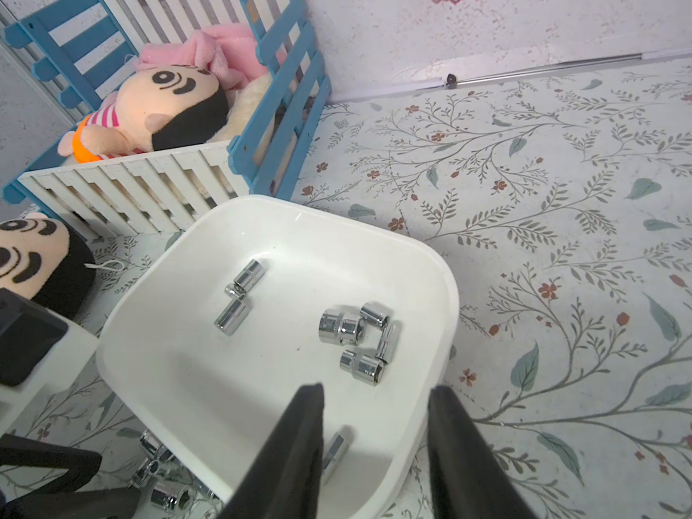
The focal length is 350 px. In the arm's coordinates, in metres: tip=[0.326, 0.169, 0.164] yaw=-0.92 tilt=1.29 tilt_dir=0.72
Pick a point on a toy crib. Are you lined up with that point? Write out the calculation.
Toy crib: pixel (146, 193)
Where the gripper would land, going straight down: (441, 513)
Error right in the image ≈ -0.282 m
Error up in the image ≈ 0.256 m
Image right, in the arm's axes = (cos(yaw), sin(yaw)) = (cos(-0.92), sin(-0.92)) = (0.606, -0.796)
Image up, in the arm's axes = (-sin(yaw), cos(yaw)) = (0.796, 0.606)
Move = error right * image right + error up * image up = -0.282 * (0.606, -0.796) + 0.256 * (0.796, 0.606) = (0.033, 0.380) m
Target = tip + move = (0.326, 0.169) + (0.033, 0.380) = (0.359, 0.549) m
Distance to move = sqrt(0.033^2 + 0.380^2) = 0.381 m
Lined up (within 0.02 m)? 0.381 >= 0.02, so no
